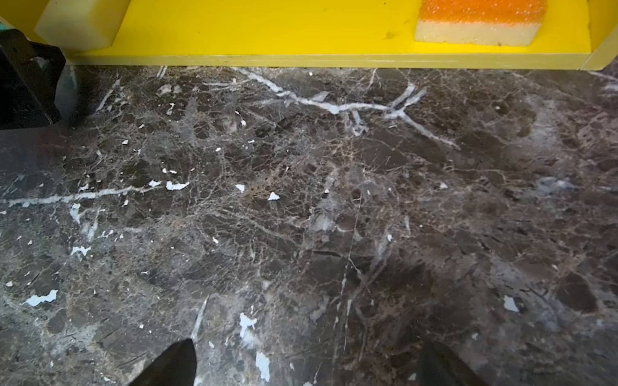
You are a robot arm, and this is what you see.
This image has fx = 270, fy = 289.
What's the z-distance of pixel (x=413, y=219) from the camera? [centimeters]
16.8 centimeters
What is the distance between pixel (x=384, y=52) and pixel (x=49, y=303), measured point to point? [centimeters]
31.5 centimeters
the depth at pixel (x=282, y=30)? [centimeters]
23.6 centimeters
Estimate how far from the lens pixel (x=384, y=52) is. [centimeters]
20.3 centimeters
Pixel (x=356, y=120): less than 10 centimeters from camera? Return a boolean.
false
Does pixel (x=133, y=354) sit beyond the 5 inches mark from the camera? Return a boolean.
true
